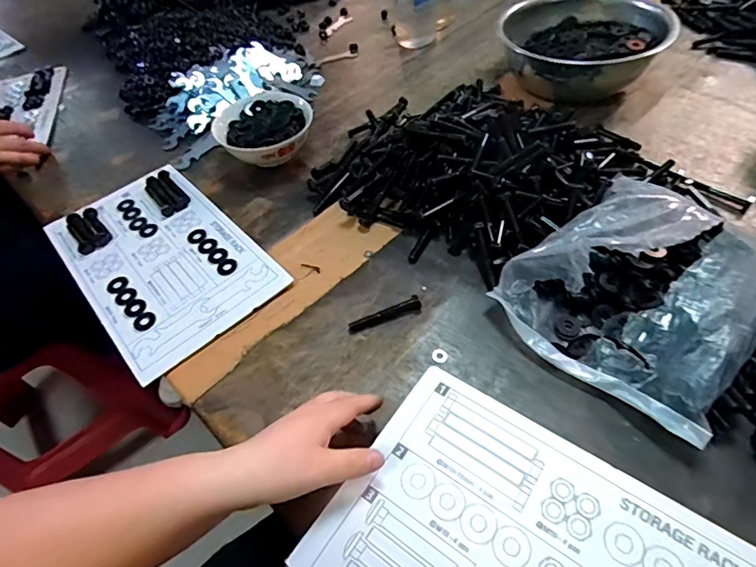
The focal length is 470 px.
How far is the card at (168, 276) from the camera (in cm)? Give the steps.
Edges: (118, 189), (219, 335)
True size ≈ 22.2 cm
Apparent size = sqrt((219 - 118)^2 + (335 - 189)^2) = 178 px
Depth = focal length * true size / apparent size = 470 * 22.2 / 178 = 58.6 cm
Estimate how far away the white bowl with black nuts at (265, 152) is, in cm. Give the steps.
Edges: (211, 125), (311, 125)
True size ≈ 14.5 cm
Apparent size = 311 - 211 = 100 px
Depth = focal length * true size / apparent size = 470 * 14.5 / 100 = 68.2 cm
